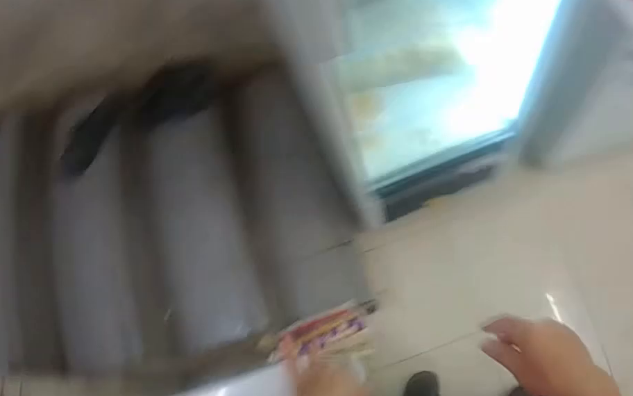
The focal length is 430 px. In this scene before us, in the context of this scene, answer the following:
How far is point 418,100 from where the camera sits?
105.0 cm

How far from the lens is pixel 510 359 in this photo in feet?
1.317

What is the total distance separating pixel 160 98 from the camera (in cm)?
138.6

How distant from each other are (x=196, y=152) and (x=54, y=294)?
0.643 metres

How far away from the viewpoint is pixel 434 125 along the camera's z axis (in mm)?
1177

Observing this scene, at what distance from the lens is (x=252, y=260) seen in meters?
1.287

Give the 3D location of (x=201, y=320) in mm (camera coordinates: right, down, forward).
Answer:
(-339, 338, 1166)

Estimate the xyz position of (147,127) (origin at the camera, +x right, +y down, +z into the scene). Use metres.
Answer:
(-0.576, -0.254, 1.364)

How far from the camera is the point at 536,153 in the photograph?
1.308 metres

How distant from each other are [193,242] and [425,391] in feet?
2.853

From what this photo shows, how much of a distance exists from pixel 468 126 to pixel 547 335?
0.982 metres

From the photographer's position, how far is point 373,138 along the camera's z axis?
1.111 metres

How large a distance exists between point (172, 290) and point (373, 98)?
774 mm

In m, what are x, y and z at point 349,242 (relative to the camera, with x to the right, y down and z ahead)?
(0.110, 0.146, 1.411)

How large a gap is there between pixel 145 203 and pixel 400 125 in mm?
802

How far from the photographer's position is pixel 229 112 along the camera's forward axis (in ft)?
4.744

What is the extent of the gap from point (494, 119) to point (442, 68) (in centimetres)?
37.4

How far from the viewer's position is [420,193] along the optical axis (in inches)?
52.08
